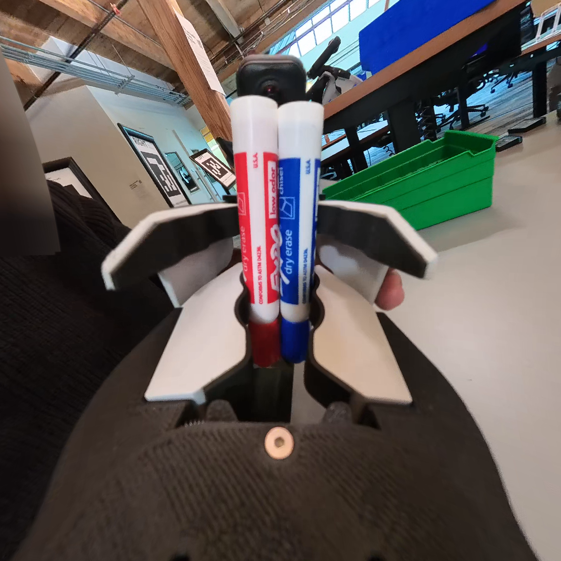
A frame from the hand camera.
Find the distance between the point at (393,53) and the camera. 23 inches
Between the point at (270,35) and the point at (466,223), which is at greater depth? the point at (270,35)
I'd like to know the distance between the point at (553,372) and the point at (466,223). 11 inches
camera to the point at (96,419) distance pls 2 inches
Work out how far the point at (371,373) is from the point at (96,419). 3 inches
